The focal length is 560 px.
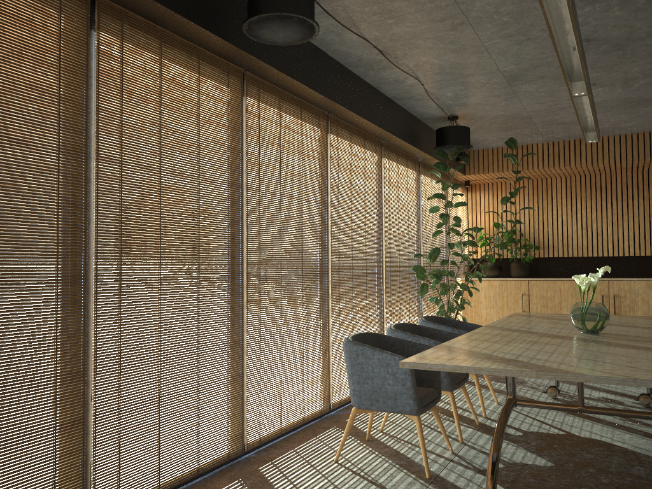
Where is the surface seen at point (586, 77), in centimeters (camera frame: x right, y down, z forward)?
(196, -126, 425)

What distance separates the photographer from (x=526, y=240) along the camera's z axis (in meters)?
10.1

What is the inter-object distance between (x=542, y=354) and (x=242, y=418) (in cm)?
229

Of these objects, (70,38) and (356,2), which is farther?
(356,2)

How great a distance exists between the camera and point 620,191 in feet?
31.8

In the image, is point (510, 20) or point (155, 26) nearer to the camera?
point (155, 26)

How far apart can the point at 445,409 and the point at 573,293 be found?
4.68m

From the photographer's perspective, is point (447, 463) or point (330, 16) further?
point (330, 16)

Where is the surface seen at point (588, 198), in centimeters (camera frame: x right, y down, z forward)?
(460, -81, 992)

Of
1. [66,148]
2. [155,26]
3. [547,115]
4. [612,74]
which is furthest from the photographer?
[547,115]

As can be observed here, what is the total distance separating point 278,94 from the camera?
499 cm

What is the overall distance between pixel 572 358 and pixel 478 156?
6898 mm

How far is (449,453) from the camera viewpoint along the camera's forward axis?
4.48 m

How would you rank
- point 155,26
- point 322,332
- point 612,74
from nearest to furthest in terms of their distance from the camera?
point 155,26 → point 322,332 → point 612,74

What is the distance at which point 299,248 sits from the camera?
524 cm

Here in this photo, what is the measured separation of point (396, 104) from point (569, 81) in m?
2.83

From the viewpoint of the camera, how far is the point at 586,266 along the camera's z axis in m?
10.1

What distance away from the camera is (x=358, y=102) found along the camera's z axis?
19.4ft

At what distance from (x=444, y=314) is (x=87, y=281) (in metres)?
6.15

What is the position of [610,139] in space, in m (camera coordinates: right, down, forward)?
(4.42, -1.63, 8.76)

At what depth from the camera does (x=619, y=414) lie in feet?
11.1

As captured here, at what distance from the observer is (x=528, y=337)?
170 inches

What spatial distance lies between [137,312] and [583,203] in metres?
8.68
